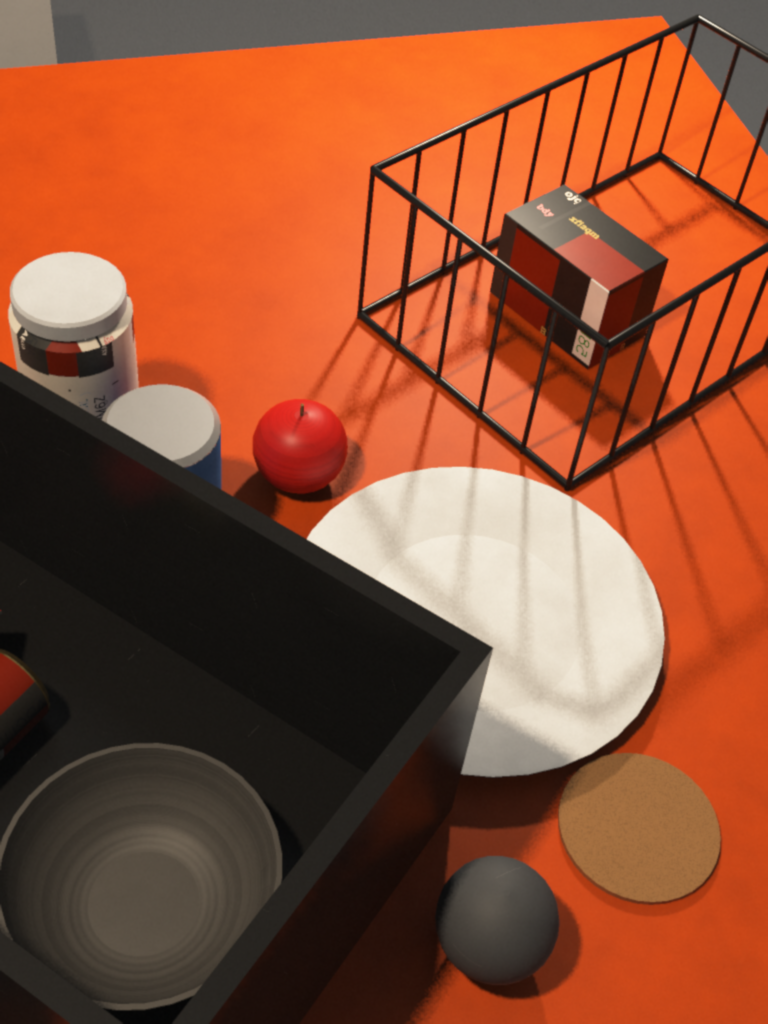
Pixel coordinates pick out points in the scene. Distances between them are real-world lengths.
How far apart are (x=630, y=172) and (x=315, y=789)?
2.265 ft

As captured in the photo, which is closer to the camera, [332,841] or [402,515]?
[332,841]

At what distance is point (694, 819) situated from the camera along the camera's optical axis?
2.663ft

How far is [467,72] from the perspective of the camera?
132.4 centimetres

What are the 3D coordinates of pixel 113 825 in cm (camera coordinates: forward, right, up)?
(76.8, -15.3, -17.8)

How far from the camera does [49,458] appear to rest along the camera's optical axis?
0.79 meters

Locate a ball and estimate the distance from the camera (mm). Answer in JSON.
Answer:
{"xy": [497, 920], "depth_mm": 698}

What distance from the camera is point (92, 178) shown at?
3.828 feet

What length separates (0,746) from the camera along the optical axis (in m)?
0.77

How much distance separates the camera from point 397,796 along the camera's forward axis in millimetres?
651

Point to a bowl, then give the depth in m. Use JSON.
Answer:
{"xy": [137, 872], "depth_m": 0.757}

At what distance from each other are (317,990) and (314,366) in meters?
0.49

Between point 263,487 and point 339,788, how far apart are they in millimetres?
244

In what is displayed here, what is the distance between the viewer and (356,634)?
2.363 ft

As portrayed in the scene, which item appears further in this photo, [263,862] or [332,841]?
[263,862]

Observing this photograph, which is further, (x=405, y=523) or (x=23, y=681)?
(x=405, y=523)

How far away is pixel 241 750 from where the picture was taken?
2.681ft

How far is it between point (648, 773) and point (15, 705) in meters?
0.38

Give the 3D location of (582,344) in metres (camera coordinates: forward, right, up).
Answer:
(1.053, 0.154, 0.130)
